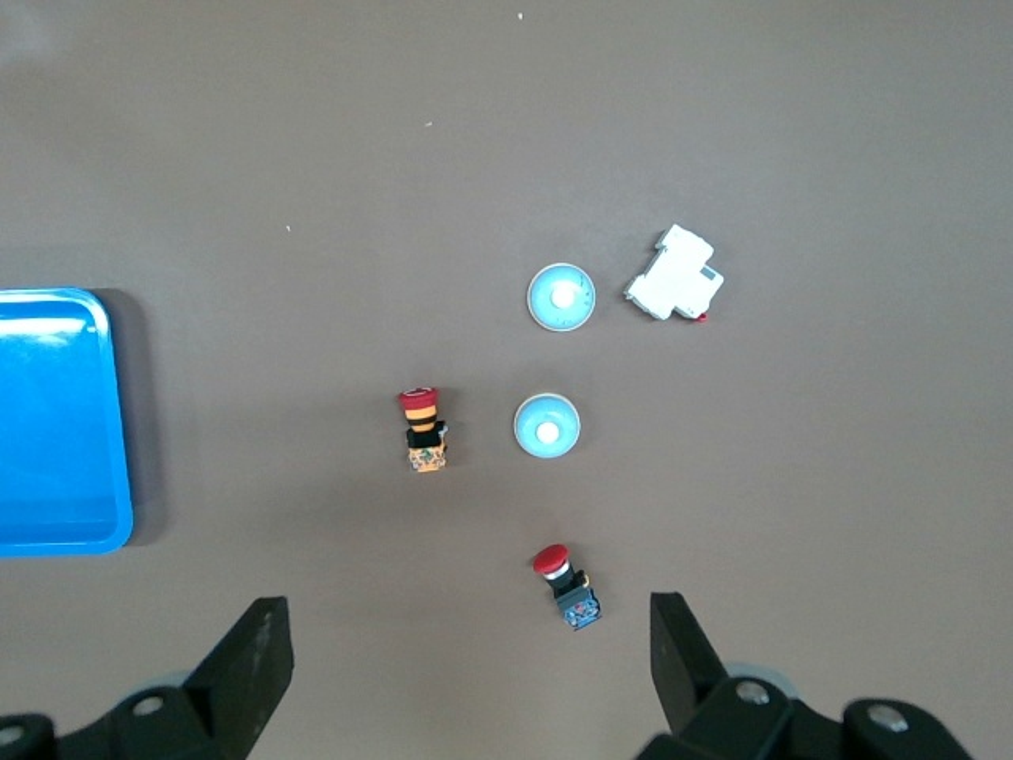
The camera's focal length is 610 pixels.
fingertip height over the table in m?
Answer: The tool tip's height over the table is 0.441 metres.
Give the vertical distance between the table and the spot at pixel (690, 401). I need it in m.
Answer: Measured up from the table, the spot at pixel (690, 401) is at 0.000 metres.
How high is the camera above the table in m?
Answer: The camera is 0.596 metres above the table.
